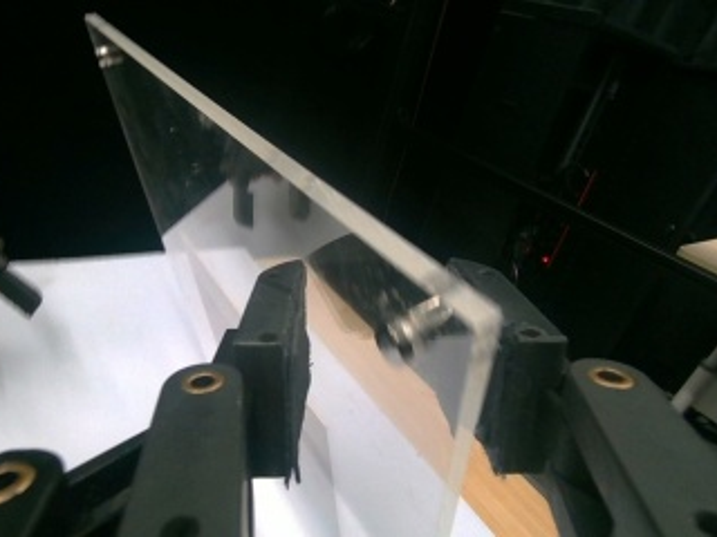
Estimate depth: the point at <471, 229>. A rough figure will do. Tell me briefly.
Depth: 161 cm.
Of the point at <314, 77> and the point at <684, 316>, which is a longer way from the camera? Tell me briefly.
The point at <684, 316>, by depth.
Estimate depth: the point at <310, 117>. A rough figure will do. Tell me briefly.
Estimated at 137 cm.
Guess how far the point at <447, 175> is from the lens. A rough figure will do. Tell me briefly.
Its depth is about 162 cm.
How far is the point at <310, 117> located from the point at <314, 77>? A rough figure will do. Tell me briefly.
It's about 11 cm.
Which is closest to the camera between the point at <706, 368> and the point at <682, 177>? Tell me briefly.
I'd say the point at <706, 368>.
